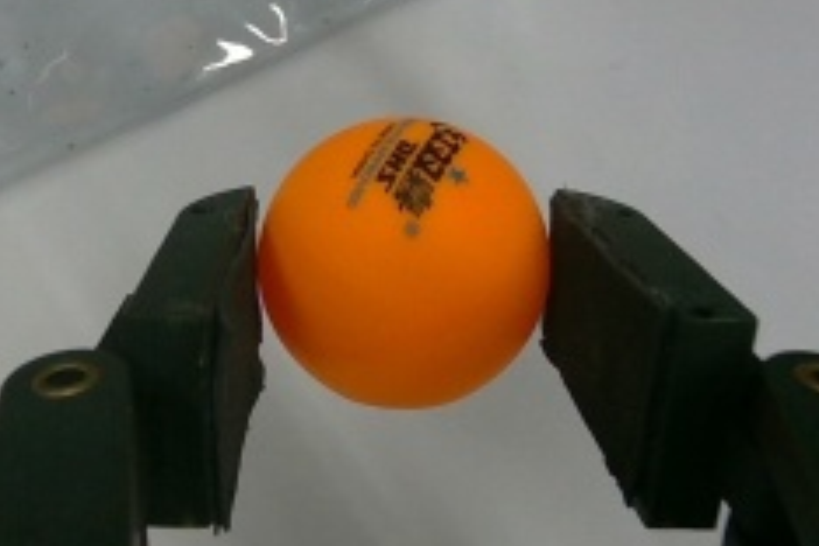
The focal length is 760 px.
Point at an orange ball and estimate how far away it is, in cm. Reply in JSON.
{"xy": [400, 267], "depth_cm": 7.9}
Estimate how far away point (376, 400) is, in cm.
8.9
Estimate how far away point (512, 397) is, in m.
0.171
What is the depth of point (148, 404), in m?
0.070
